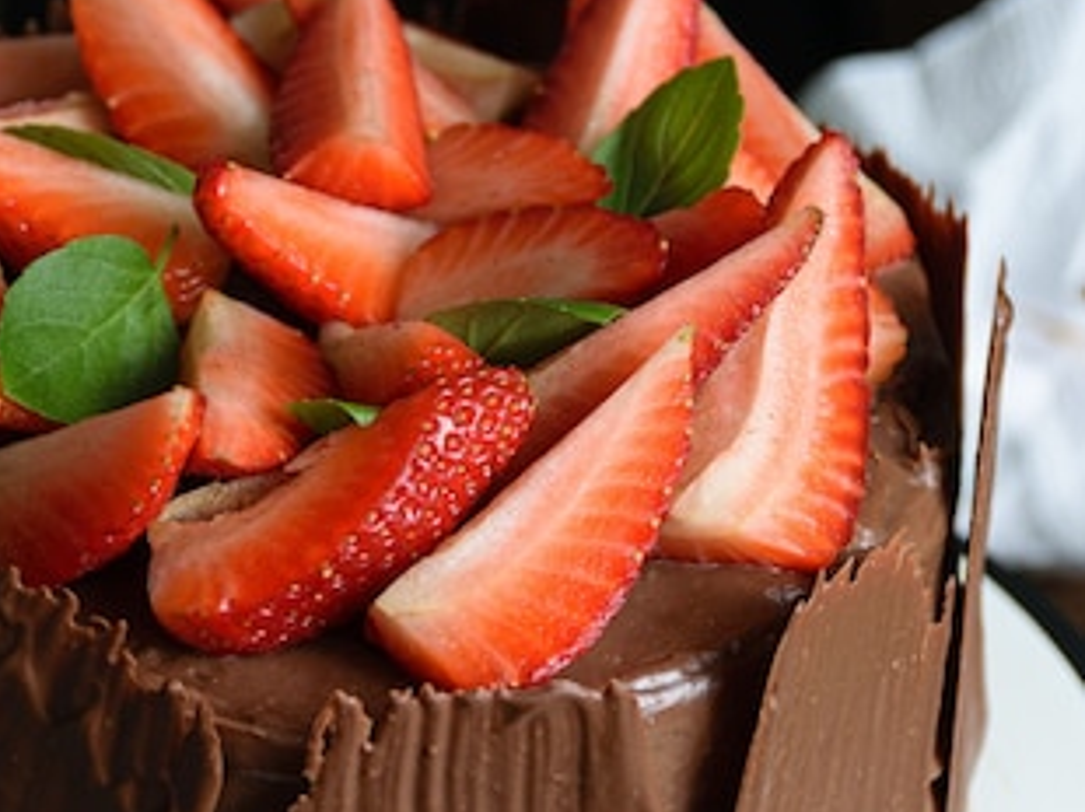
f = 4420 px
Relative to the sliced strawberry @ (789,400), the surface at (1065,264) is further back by 0.18m.
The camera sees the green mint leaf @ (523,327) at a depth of 0.56m.
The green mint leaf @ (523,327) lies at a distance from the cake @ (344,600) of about 0.05m.
